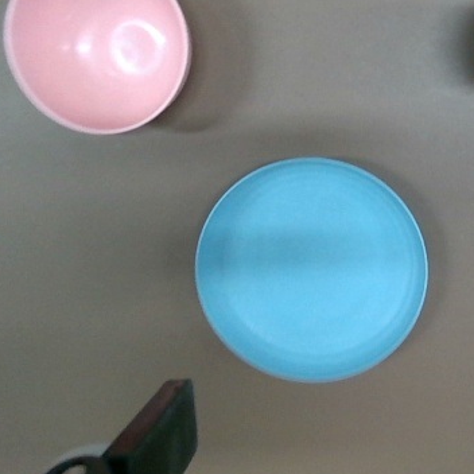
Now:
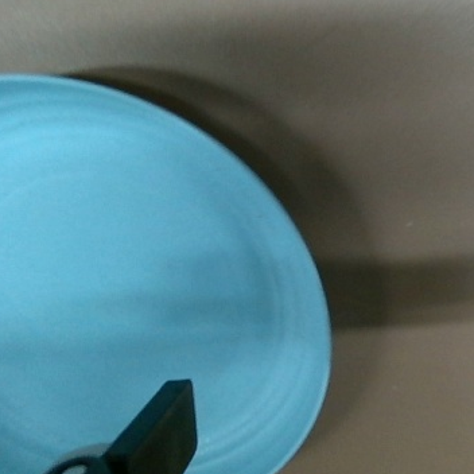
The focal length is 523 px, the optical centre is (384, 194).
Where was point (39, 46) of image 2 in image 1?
[312, 140]
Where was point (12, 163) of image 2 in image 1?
[287, 190]
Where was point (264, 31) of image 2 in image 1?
[412, 143]
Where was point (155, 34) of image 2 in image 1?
[365, 140]
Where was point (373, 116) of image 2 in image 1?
[454, 183]
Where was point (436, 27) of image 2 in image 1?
out of view
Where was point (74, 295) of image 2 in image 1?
[299, 257]
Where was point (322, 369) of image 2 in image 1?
[418, 301]
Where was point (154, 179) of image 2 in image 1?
[351, 203]
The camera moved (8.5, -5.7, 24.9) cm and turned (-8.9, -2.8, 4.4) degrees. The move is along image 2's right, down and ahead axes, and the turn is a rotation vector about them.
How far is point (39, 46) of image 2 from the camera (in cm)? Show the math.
Match in image 1: (312, 140)
Lens distortion: small
With the camera's turn undone = (312, 140) rotated by (8.9, 2.8, -4.4) degrees = (329, 61)
Disparity in x = 329 - 39 = 290 px
Pixels from centre = 329 - 384 = -55 px
Depth = (focal length * move right - pixels from centre * move ahead) / disparity = (523 * 8.5 - (-55) * 24.9) / 290 = (4445.5 - (-1369.5)) / 290 = 5815 / 290 = 20.1 cm
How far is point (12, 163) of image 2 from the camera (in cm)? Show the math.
Match in image 1: (287, 190)
Lens distortion: small
With the camera's turn undone = (287, 190) rotated by (8.9, 2.8, -4.4) degrees = (309, 115)
Disparity in x = 309 - 12 = 297 px
Pixels from centre = 309 - 384 = -75 px
Depth = (focal length * move right - pixels from centre * move ahead) / disparity = (523 * 8.5 - (-75) * 24.9) / 297 = (4445.5 - (-1867.5)) / 297 = 6313 / 297 = 21.3 cm
